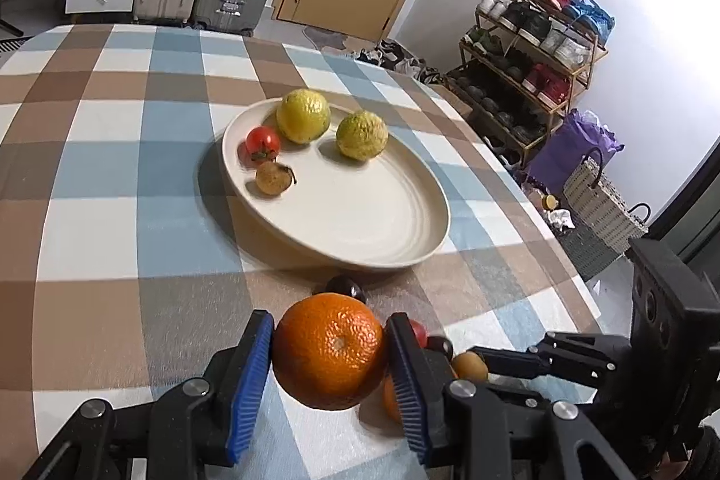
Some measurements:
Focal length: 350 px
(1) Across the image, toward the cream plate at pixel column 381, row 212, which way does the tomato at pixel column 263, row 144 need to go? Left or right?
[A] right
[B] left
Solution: [A]
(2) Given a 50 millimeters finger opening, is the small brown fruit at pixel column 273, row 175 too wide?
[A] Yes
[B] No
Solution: [B]
